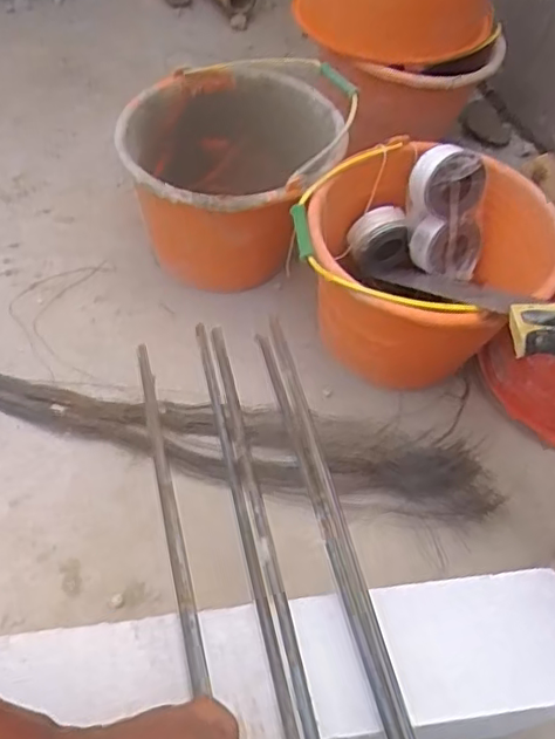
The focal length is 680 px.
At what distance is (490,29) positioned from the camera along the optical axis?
3.685ft

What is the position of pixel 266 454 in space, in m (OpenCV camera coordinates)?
(-0.017, 0.111, 0.896)

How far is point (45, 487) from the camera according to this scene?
0.815m

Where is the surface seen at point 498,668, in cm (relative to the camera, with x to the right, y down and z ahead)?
(17.9, 24.4, 59.2)

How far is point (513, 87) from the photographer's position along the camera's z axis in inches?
54.89

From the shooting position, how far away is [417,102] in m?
1.098

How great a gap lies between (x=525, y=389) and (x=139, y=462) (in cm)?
53.8

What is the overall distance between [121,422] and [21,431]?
132mm

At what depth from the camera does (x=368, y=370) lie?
94.7 centimetres

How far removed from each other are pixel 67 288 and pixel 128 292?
0.095 meters

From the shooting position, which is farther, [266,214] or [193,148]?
[193,148]

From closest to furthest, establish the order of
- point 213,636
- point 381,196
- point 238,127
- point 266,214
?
point 213,636 < point 266,214 < point 381,196 < point 238,127

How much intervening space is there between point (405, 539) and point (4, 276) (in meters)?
0.706

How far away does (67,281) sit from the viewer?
40.54 inches

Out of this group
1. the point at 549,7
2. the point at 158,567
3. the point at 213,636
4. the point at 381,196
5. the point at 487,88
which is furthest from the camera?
the point at 487,88

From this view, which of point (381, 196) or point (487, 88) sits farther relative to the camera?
point (487, 88)

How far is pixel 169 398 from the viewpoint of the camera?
2.978 ft

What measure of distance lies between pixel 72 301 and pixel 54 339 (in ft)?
0.228

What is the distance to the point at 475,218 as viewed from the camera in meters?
0.943

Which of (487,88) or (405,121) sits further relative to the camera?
(487,88)

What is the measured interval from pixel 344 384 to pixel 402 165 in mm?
311

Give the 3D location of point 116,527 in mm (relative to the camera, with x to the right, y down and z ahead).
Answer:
(-190, 185, 790)

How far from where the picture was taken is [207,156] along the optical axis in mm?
1126
